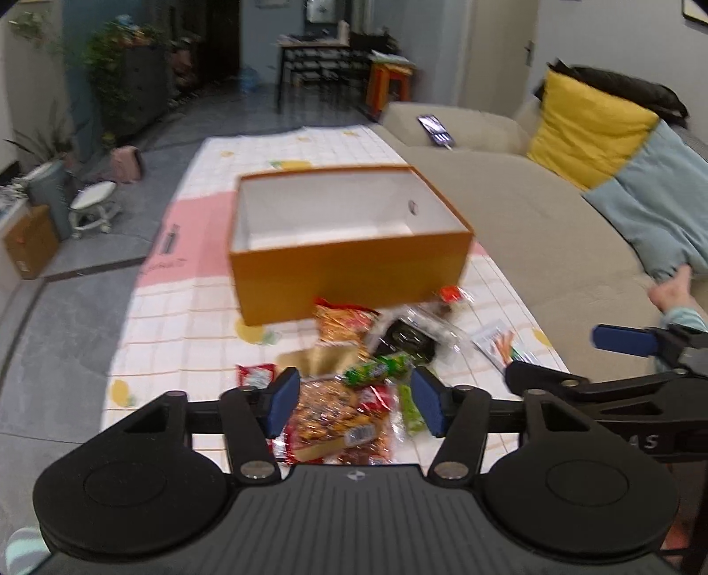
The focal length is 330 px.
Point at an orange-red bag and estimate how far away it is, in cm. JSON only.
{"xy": [343, 325], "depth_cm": 35.5}
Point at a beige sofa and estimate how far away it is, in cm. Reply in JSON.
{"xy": [531, 230], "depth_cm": 66.3}
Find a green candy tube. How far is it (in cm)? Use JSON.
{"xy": [381, 369], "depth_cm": 33.0}
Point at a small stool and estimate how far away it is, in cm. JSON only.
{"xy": [93, 204], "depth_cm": 115.0}
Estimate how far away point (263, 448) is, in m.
0.068
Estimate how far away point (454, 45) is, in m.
1.928
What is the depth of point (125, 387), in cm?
30.9
